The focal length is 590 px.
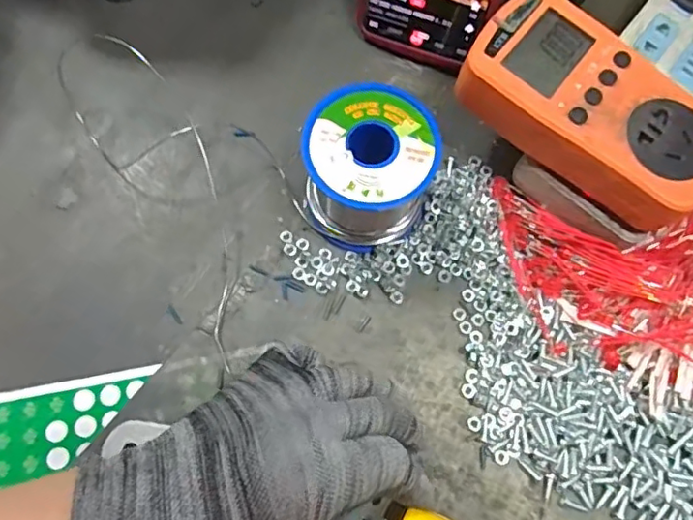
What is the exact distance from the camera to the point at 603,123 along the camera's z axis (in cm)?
27.1

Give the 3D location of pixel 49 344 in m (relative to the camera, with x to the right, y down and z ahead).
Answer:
(-0.155, 0.044, 0.311)

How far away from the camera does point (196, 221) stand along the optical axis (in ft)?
1.11

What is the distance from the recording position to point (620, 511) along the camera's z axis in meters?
0.28

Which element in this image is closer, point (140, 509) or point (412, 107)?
point (140, 509)

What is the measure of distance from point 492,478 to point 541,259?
117 millimetres

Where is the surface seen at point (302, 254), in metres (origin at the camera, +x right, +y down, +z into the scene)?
(-0.024, -0.003, 0.325)

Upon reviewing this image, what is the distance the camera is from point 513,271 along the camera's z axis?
31.6 cm

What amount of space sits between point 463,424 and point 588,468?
0.214 feet

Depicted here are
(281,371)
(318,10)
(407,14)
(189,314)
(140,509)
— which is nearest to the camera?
(140,509)

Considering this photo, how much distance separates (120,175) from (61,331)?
93 millimetres

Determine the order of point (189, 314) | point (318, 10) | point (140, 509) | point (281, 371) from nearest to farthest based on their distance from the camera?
point (140, 509), point (281, 371), point (189, 314), point (318, 10)

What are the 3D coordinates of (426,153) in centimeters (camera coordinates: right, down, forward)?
(3.8, -5.1, 28.1)

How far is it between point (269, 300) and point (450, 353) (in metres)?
0.10

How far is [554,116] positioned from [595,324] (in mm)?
109

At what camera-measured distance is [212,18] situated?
1.260 ft

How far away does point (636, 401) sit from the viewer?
0.30 metres

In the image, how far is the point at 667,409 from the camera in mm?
296

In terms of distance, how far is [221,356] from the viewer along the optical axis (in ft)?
1.01

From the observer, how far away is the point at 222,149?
350 mm

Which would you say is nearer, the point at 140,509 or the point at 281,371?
the point at 140,509

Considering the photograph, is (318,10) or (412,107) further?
(318,10)

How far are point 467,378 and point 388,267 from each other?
0.07 metres
